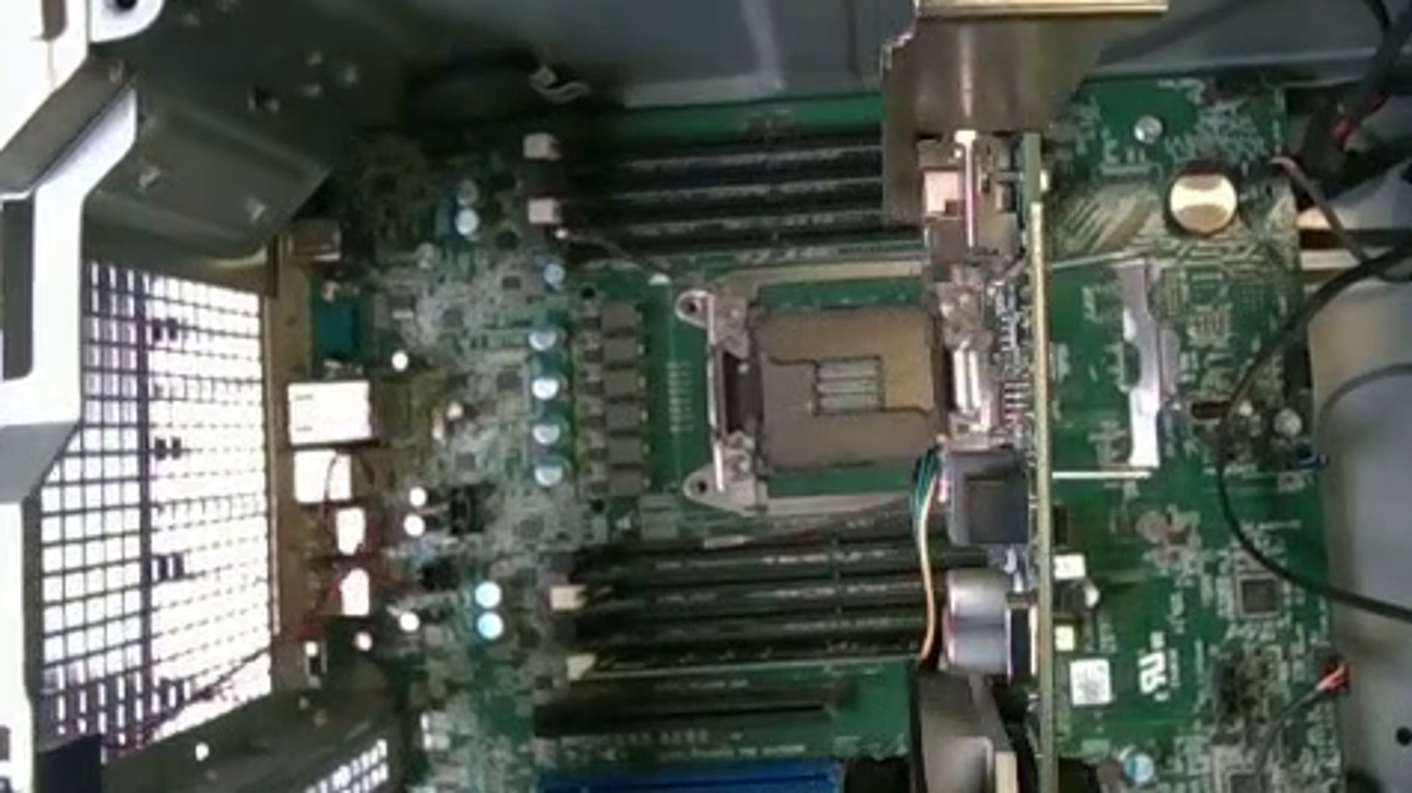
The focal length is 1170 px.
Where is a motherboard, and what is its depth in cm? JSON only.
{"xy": [619, 411], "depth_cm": 35.8}
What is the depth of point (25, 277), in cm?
23.1
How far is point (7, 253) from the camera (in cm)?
23.2
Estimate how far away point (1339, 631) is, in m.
0.363
